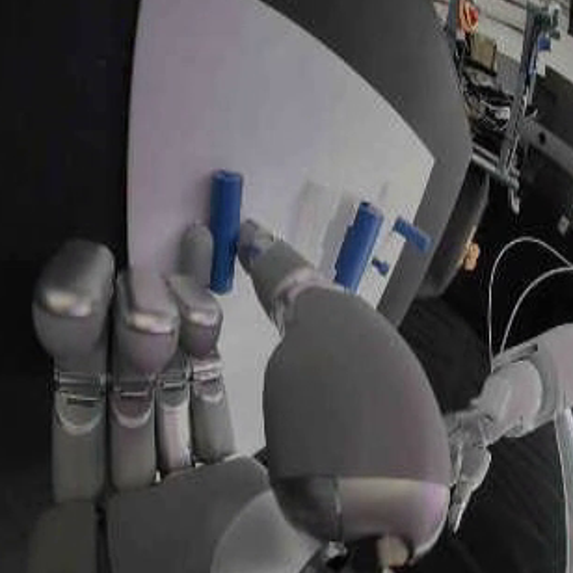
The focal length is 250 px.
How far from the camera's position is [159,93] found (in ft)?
0.25

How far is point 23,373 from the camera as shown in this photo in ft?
0.24

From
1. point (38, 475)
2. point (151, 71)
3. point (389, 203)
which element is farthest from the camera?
point (389, 203)

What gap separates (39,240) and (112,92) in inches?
2.15

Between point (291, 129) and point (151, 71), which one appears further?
point (291, 129)

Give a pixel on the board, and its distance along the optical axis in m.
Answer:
[259, 77], 0.104 m

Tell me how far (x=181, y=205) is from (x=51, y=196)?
0.06 m

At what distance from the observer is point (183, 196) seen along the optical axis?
10.4 centimetres

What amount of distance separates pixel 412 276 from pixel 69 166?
2.075ft

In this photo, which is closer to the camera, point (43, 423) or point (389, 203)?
point (43, 423)

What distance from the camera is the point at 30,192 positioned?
0.06 m

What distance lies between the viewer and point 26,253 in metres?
0.06

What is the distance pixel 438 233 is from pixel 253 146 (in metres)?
0.65

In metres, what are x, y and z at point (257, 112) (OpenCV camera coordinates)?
(-0.011, -0.069, 0.112)

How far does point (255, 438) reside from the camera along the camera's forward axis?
0.30 meters

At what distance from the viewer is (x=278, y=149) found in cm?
13.1

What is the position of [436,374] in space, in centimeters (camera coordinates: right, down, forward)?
(113.5, 48.8, 167.3)

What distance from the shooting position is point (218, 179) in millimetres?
105
